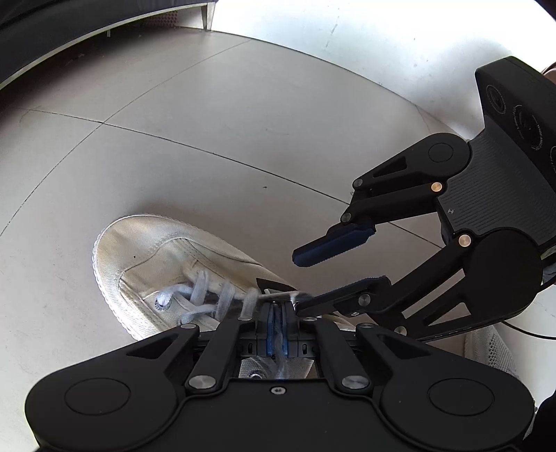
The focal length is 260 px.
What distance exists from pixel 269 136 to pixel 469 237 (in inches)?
12.85

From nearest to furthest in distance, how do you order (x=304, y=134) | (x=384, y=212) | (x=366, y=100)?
(x=384, y=212) → (x=304, y=134) → (x=366, y=100)

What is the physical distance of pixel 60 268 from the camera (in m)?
0.184

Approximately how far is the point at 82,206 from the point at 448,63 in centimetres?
99.4

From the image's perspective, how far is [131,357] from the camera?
6.4 centimetres

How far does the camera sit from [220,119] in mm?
357

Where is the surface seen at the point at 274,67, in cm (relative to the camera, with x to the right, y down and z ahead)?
(-2.3, -43.6, 53.4)

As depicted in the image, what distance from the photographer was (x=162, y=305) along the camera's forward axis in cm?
16.0

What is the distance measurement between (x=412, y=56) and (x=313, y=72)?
1.183ft

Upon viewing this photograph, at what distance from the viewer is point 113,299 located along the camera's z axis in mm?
152

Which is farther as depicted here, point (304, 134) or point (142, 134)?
point (304, 134)

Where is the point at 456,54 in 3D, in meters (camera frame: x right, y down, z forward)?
(0.556, -0.613, 0.525)

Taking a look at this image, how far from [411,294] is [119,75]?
0.611m

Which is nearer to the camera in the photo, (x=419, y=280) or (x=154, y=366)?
(x=154, y=366)

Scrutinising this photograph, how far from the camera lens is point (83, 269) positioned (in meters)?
0.194

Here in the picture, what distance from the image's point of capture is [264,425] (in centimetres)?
4.6

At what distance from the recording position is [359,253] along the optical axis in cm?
27.6
